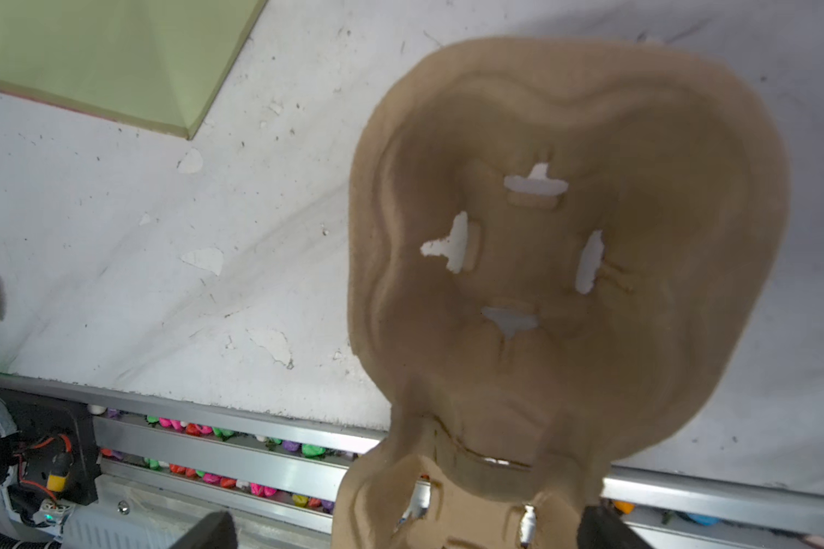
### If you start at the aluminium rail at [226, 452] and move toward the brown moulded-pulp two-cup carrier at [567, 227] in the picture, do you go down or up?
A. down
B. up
B

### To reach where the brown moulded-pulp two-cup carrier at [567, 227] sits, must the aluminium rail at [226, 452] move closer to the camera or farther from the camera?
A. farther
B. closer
B

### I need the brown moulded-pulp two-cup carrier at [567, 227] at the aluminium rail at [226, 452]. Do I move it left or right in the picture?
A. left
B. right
A

